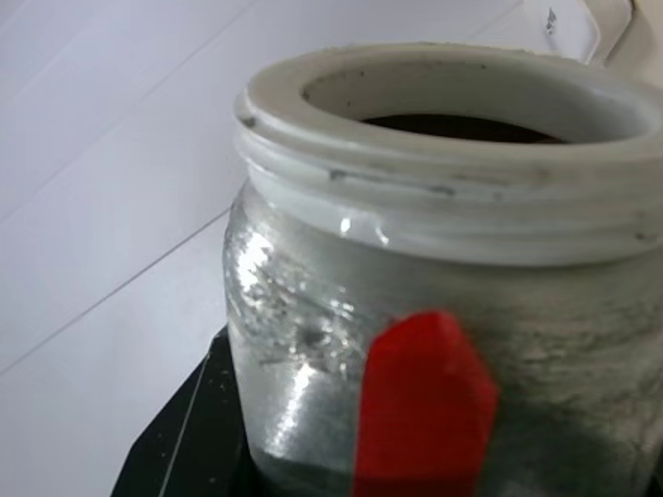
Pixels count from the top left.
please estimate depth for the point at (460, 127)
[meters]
0.069
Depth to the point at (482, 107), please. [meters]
0.067
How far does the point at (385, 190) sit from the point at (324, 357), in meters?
0.016
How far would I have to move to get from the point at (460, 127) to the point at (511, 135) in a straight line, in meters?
0.006
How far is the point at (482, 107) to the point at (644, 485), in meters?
0.044
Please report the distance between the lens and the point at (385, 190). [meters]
0.051
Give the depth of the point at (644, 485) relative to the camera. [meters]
0.058
